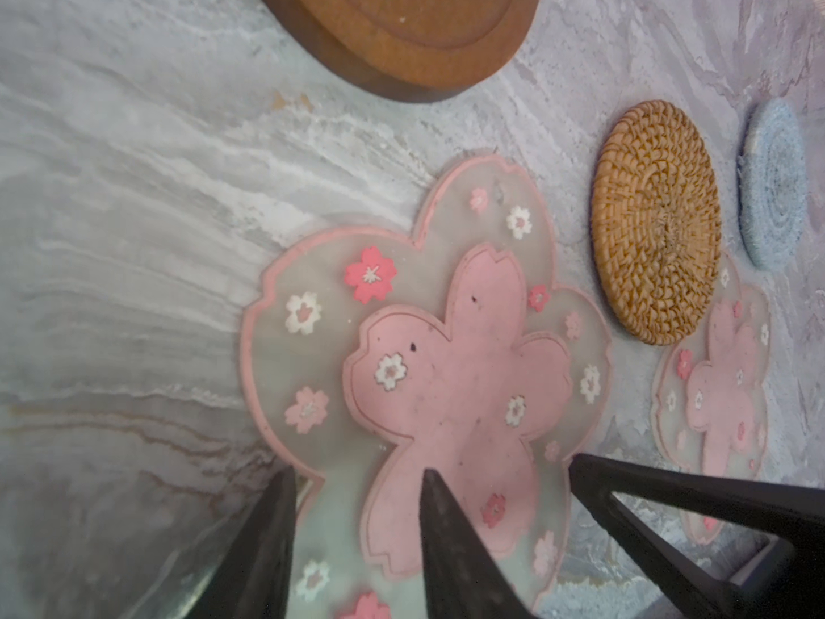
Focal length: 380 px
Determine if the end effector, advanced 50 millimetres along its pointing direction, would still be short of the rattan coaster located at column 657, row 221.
yep

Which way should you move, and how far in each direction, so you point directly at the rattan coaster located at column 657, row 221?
I'd say 139 millimetres to the right and 28 millimetres up.

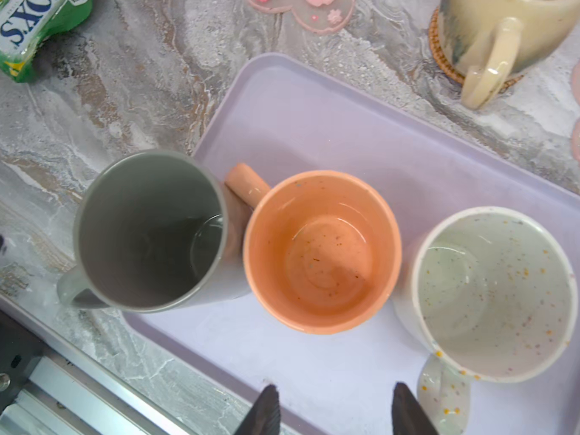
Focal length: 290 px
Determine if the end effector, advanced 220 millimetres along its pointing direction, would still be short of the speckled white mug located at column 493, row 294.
nope

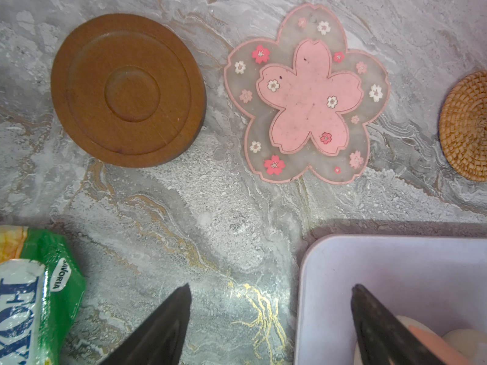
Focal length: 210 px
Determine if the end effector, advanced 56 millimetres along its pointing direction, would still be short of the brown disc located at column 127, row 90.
yep

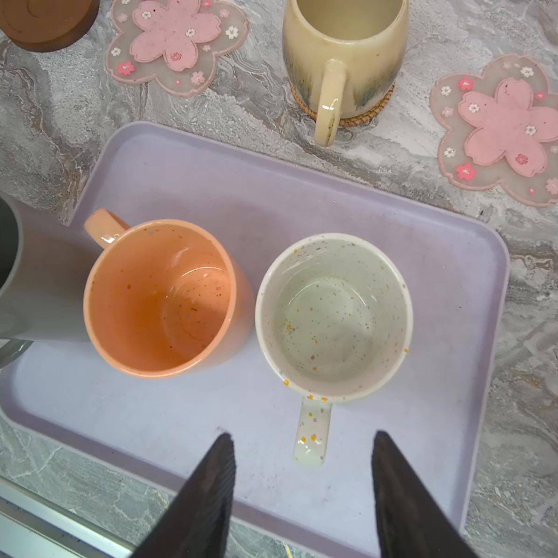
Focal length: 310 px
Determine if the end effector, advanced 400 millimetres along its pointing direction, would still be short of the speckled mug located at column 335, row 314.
nope

